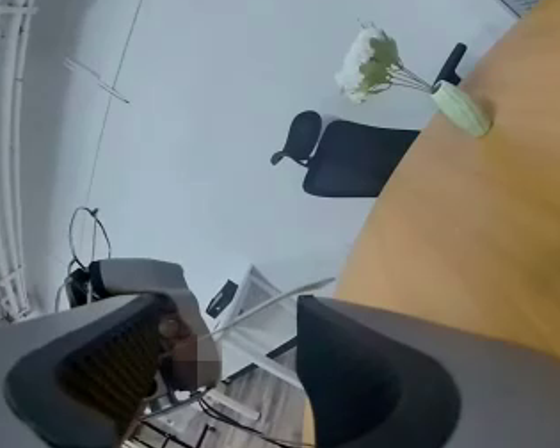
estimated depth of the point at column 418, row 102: 1.1 meters
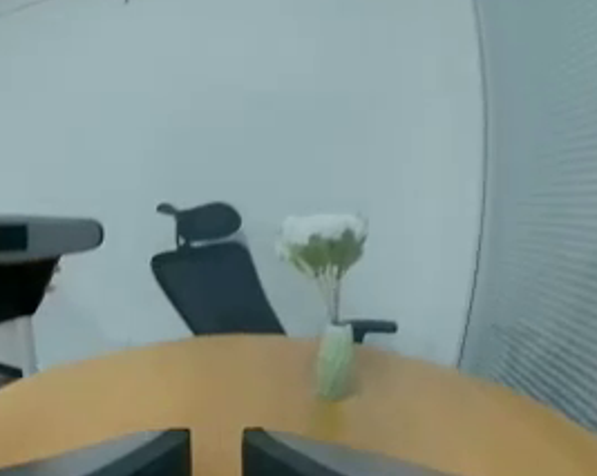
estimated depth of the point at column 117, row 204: 1.3 meters
